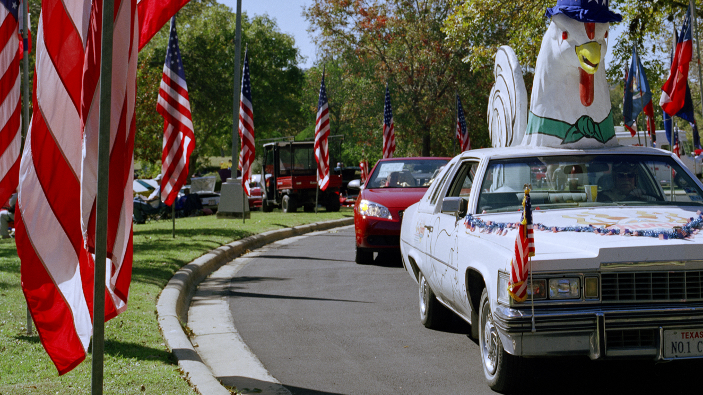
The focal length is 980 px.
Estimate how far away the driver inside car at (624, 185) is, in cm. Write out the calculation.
Endpoints: (599, 185), (643, 185)
Actual span ~ 35.4 cm
Span in pixels = 643 - 599 = 44 px
Depth = focal length * actual span / span in pixels = 980 * 35.4 / 44 = 788.5 cm
